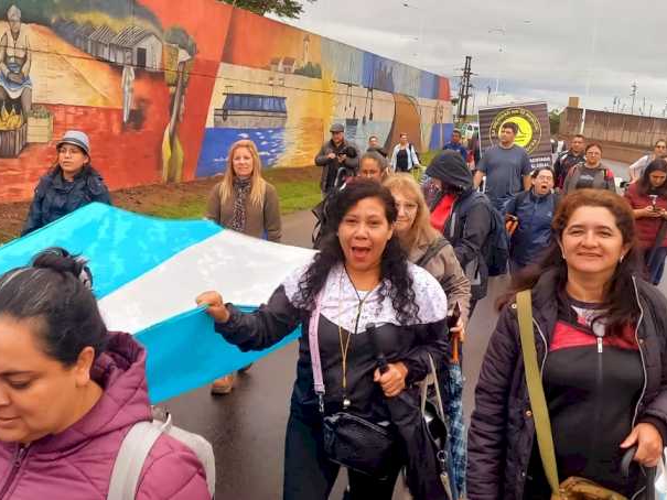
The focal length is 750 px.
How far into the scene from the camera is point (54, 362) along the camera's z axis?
156cm

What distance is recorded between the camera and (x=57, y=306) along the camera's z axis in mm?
1574

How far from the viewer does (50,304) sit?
61.6 inches

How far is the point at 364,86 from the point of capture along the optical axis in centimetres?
3137

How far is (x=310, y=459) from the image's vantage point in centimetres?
299

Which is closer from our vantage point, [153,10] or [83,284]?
[83,284]

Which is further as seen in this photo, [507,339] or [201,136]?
[201,136]

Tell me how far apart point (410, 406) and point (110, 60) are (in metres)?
13.0

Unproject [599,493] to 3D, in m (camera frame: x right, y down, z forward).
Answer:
(0.85, 0.78, 2.49)

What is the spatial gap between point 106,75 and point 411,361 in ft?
41.8

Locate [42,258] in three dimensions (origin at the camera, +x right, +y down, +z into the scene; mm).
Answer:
(-674, 19, 1692)

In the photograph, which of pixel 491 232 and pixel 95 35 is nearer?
pixel 491 232

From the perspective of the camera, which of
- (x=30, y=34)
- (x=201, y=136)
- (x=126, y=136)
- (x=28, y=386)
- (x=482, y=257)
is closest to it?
(x=28, y=386)

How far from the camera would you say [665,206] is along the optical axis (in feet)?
23.7

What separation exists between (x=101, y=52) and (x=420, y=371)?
41.8ft

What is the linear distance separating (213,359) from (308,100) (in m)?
21.7

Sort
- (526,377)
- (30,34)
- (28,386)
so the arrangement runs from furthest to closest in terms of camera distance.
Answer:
(30,34), (526,377), (28,386)

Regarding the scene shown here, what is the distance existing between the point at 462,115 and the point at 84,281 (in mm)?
68860

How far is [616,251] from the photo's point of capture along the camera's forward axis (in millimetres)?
2667

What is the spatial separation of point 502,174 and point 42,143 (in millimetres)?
7597

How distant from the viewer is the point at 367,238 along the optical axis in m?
2.91

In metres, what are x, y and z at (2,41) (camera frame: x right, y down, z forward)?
(-5.08, -3.22, 11.17)

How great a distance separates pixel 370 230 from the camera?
9.61 feet
